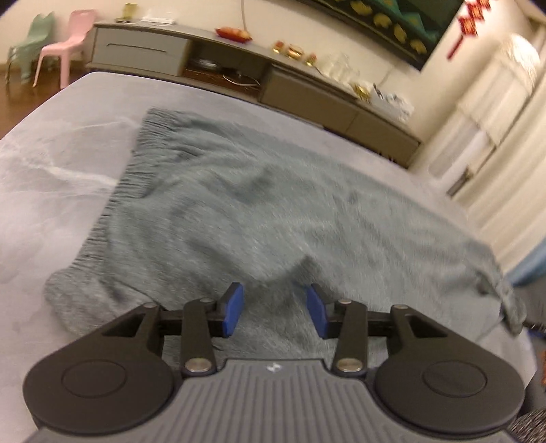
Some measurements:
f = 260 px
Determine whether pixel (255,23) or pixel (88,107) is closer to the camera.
pixel (88,107)
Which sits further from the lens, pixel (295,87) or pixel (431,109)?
pixel (431,109)
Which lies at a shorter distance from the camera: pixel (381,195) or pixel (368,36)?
pixel (381,195)
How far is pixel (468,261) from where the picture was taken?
43 centimetres
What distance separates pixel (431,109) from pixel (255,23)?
154 centimetres
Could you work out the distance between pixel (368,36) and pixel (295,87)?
74 centimetres
